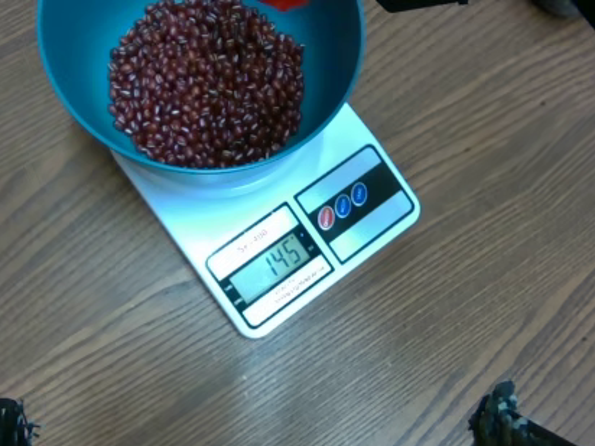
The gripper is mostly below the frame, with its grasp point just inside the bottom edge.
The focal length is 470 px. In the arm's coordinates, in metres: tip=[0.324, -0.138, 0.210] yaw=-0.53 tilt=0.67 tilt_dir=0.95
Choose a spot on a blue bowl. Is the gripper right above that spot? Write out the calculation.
Blue bowl: at (83, 26)
Where the gripper would land: (229, 381)
Gap right in the image ≈ -0.088 m
Gap up in the image ≈ 0.195 m
Image right, in the arm's axes = (cos(yaw), sin(yaw)) = (cos(-0.53), sin(-0.53)) = (0.863, -0.506)
Image up, in the arm's axes = (-sin(yaw), cos(yaw)) = (0.506, 0.863)
Move = gap right × image right + gap up × image up = -0.088 × (0.863, -0.506) + 0.195 × (0.506, 0.863) = (0.023, 0.213) m
Goal = tip + move = (0.324, -0.138) + (0.023, 0.213) = (0.347, 0.075) m
Distance to move = √(0.023² + 0.213²) = 0.214 m
Lined up (within 0.02 m)? 0.214 ≥ 0.02, so no
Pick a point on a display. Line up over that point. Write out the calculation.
Display: at (285, 257)
Where the gripper would land: (229, 381)
Gap right in the image ≈ 0.034 m
Gap up in the image ≈ 0.079 m
Image right, in the arm's axes = (cos(yaw), sin(yaw)) = (cos(-0.53), sin(-0.53)) = (0.863, -0.506)
Image up, in the arm's axes = (-sin(yaw), cos(yaw)) = (0.506, 0.863)
Move = gap right × image right + gap up × image up = 0.034 × (0.863, -0.506) + 0.079 × (0.506, 0.863) = (0.069, 0.051) m
Goal = tip + move = (0.324, -0.138) + (0.069, 0.051) = (0.393, -0.087) m
Distance to move = √(0.069² + 0.051²) = 0.086 m
Lined up before the move (within 0.02 m)? 0.086 ≥ 0.02, so no
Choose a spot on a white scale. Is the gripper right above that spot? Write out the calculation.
White scale: at (275, 225)
Where the gripper would land: (229, 381)
Gap right in the image ≈ 0.027 m
Gap up in the image ≈ 0.098 m
Image right, in the arm's axes = (cos(yaw), sin(yaw)) = (cos(-0.53), sin(-0.53)) = (0.863, -0.506)
Image up, in the arm's axes = (-sin(yaw), cos(yaw)) = (0.506, 0.863)
Move = gap right × image right + gap up × image up = 0.027 × (0.863, -0.506) + 0.098 × (0.506, 0.863) = (0.073, 0.071) m
Goal = tip + move = (0.324, -0.138) + (0.073, 0.071) = (0.397, -0.067) m
Distance to move = √(0.073² + 0.071²) = 0.102 m
Lined up (within 0.02 m)? 0.102 ≥ 0.02, so no
